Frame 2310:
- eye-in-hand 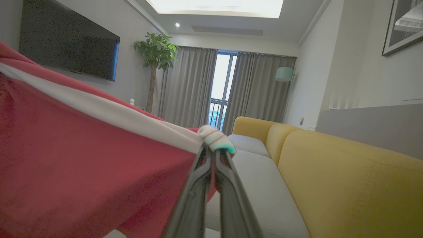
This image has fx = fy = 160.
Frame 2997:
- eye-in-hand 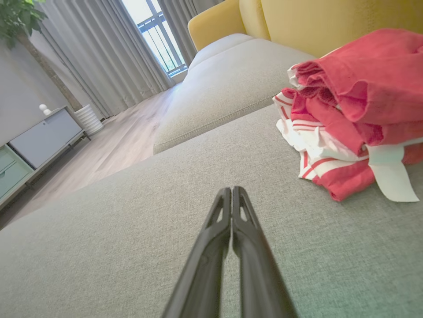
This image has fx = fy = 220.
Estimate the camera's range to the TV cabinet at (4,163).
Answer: Approximately 1.94 m.
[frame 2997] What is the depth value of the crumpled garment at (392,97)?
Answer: Roughly 0.13 m from the viewpoint.
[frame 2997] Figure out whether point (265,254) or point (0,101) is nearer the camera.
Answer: Point (265,254) is nearer.
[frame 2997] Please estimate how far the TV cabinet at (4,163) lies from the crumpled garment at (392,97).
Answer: 2.62 m or so.
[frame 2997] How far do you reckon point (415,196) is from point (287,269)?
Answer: The distance is about 0.11 m.
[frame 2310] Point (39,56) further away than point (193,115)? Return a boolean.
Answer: False
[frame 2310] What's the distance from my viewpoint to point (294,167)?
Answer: 1.04 m from the camera.
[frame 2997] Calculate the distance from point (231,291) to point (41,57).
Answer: About 3.78 m.
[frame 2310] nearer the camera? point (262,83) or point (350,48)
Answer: Point (350,48) is the nearer one.
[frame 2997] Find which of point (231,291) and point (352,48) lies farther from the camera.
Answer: Point (352,48) is further away.
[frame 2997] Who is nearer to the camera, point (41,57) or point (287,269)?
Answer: Point (287,269) is the nearer one.
